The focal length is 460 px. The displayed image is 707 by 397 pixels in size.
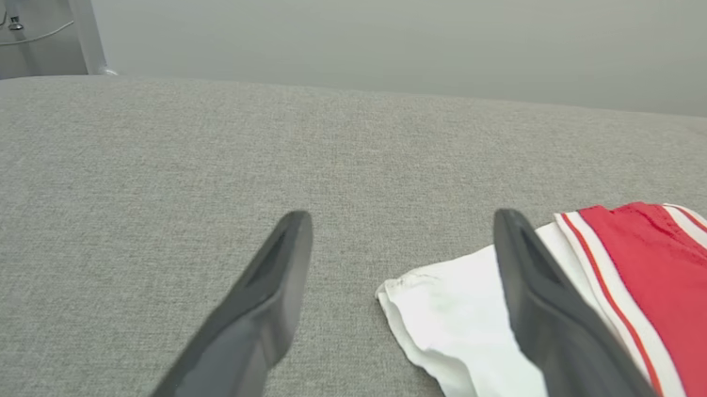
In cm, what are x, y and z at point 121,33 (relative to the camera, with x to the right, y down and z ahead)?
(-31.1, -22.4, 63.3)

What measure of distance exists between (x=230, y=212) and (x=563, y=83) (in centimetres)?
57.7

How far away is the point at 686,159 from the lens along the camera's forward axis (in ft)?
1.169

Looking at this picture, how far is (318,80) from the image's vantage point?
2.188 ft

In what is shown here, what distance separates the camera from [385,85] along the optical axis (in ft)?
2.197

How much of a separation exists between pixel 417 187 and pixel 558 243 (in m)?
0.090

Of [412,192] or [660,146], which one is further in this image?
[660,146]

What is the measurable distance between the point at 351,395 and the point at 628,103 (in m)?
0.686

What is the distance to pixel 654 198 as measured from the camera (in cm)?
30.2

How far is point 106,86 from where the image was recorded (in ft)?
1.304

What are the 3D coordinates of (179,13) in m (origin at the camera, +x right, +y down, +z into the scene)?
(-0.227, -0.243, 0.612)

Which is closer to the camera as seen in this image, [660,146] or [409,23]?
[660,146]

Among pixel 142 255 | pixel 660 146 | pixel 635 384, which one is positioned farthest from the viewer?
pixel 660 146

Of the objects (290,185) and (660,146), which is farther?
(660,146)

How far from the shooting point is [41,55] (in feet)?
4.160

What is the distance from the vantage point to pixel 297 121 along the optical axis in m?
0.352

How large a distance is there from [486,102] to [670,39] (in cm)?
39.7

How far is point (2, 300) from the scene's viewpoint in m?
0.213

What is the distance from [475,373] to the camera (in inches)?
7.23

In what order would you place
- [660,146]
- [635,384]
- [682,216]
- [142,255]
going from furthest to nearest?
[660,146] → [682,216] → [142,255] → [635,384]

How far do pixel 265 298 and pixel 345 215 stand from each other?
0.186 m

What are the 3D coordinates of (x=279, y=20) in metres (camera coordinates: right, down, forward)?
(-0.097, -0.237, 0.614)

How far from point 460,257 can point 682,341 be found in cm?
11.1
